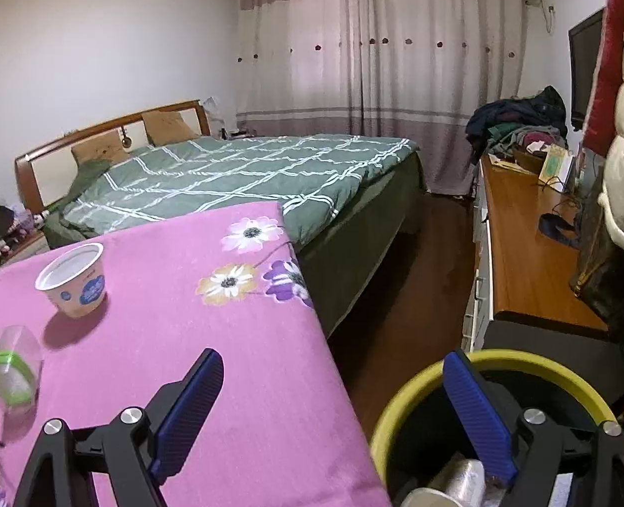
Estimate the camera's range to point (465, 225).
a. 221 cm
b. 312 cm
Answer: a
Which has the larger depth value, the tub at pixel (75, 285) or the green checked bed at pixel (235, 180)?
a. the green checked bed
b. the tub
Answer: a
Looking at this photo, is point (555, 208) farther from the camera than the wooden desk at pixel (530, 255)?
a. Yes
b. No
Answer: a
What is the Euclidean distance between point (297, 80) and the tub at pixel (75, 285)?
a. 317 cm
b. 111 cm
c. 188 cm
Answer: a
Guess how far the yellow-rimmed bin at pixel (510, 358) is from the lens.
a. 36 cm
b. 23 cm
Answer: b
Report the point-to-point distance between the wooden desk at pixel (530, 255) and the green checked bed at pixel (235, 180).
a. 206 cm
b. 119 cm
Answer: b
